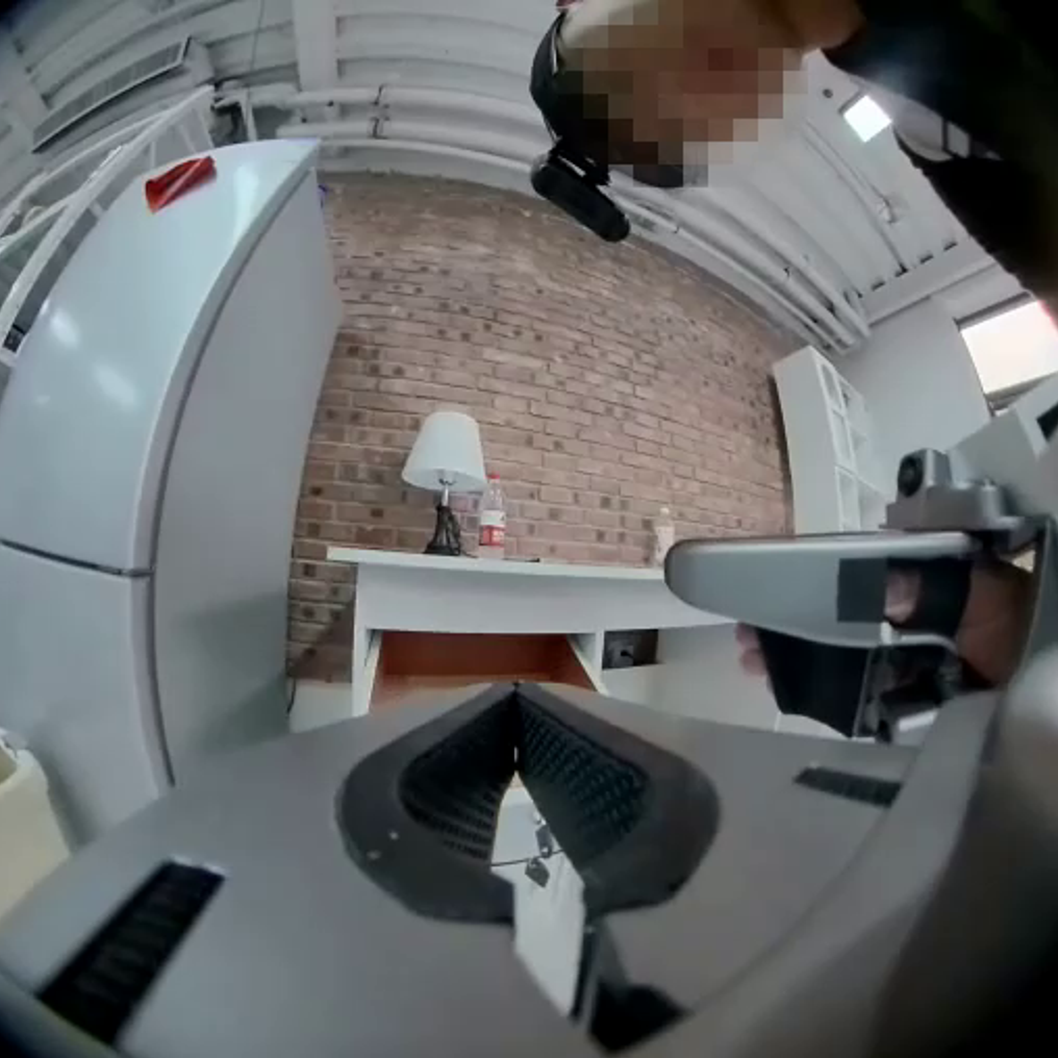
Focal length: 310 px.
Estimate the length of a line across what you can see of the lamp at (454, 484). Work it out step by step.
Physical span: about 19.0 cm
Opposite edges: (411, 484), (484, 484)
Apparent span = 484 - 411 = 73 px
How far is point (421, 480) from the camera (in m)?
0.778
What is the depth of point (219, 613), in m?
0.415
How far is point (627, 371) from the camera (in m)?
1.114
